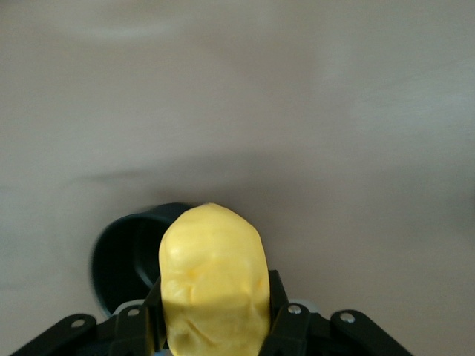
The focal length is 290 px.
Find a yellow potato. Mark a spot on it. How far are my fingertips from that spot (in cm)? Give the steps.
Where the fingertips would meet: pixel (220, 283), depth ≈ 16.4 cm
Yellow potato: pixel (213, 265), depth ≈ 12.5 cm
Forward = object depth - fingertip depth = 12.5 - 16.4 = -3.9 cm
Right of the fingertips ≈ 0.0 cm
Down from the fingertips ≈ -2.2 cm
Total distance = √(forward² + right² + down²) = √((-3.9)² + 0.0² + (-2.2)²) = 4.5 cm
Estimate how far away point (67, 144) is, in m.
0.411
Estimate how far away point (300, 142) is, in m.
0.345
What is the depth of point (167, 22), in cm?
36.2
